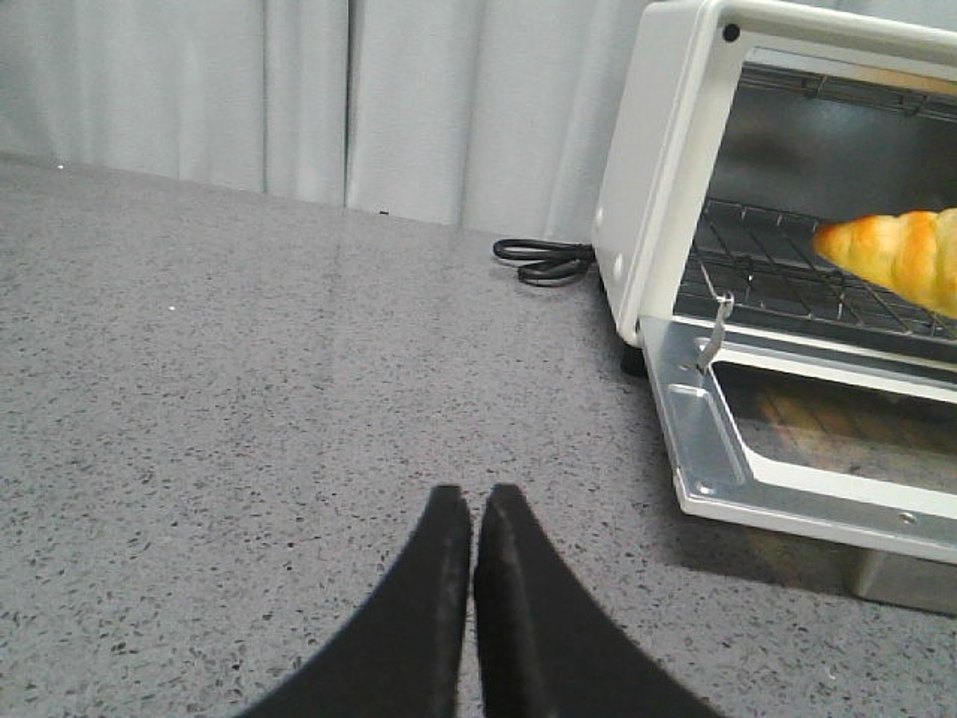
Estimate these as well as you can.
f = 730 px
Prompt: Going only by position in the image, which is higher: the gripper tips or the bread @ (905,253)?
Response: the bread @ (905,253)

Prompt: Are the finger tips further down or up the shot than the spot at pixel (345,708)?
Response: up

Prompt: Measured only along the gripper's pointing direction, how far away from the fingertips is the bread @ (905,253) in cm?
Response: 26.2

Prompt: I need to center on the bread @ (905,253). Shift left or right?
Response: right

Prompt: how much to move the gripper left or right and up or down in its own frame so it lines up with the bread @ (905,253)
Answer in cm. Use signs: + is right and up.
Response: [21.8, -2.3]

